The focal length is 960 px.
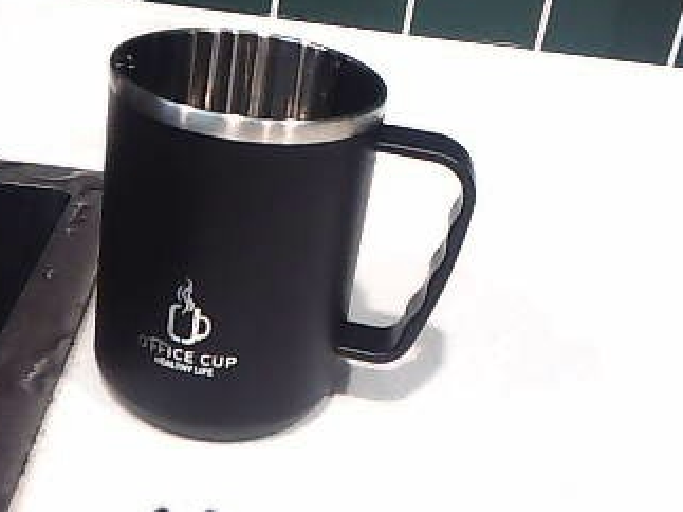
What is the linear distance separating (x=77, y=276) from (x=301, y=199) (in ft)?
0.458

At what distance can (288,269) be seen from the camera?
0.905 ft

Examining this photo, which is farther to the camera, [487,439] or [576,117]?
[576,117]

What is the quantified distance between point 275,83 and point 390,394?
0.377 ft

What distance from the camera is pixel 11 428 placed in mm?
290

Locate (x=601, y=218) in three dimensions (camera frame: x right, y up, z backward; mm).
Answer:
(133, 19, -501)

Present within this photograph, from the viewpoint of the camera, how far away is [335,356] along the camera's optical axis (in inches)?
12.46

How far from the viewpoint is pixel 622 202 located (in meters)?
0.522

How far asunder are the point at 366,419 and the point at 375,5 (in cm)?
29.3

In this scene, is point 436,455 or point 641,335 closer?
point 436,455

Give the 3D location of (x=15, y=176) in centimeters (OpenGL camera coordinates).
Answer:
(-14.6, 3.5, -42.3)

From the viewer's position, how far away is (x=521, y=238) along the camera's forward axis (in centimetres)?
46.7

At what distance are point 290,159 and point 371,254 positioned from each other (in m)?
0.177

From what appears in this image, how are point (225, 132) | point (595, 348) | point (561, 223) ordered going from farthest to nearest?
point (561, 223) → point (595, 348) → point (225, 132)

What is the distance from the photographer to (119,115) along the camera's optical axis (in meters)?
0.267

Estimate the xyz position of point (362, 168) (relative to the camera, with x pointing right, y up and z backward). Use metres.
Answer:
(0.006, 0.025, -0.277)

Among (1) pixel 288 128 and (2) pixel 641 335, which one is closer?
(1) pixel 288 128

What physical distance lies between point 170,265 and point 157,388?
0.043 metres

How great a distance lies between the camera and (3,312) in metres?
0.439

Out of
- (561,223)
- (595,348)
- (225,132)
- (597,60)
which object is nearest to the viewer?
(225,132)

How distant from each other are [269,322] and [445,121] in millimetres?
308

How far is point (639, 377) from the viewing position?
376mm

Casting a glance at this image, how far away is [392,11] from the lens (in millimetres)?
544
